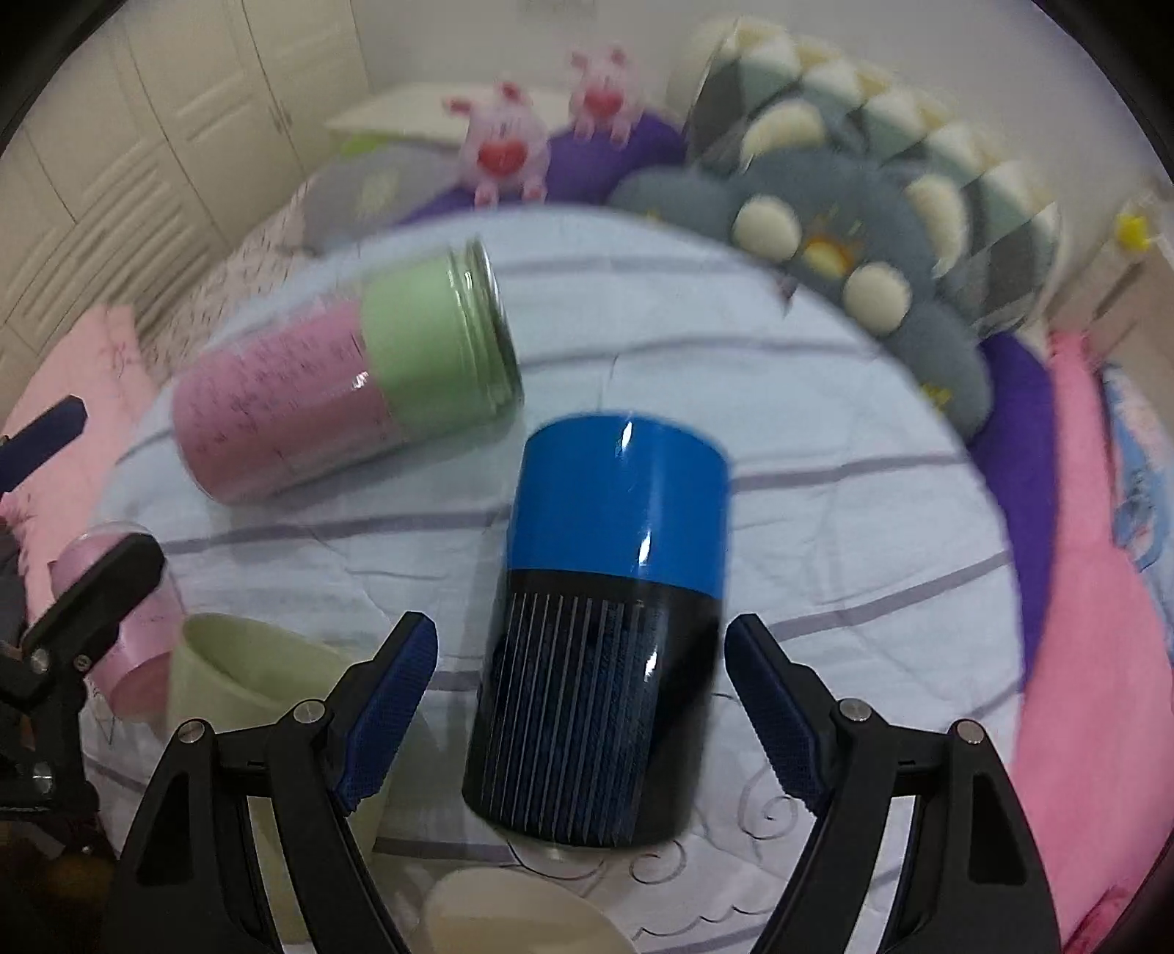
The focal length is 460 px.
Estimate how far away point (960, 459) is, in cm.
18.5
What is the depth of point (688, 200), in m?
0.51
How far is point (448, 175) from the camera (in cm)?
68.4
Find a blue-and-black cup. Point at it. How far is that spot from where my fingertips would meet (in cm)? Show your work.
Where the fingertips would meet: at (580, 627), depth ≈ 12.9 cm
Blue-and-black cup: at (609, 631), depth ≈ 10.4 cm
Ahead = object depth − fingertip depth = 10.4 − 12.9 = -2.5 cm
Right of the fingertips ≈ 0.7 cm
Down from the fingertips ≈ -0.6 cm
Straight-line distance = √(ahead² + right² + down²) = √((-2.5)² + 0.7² + (-0.6)²) = 2.7 cm
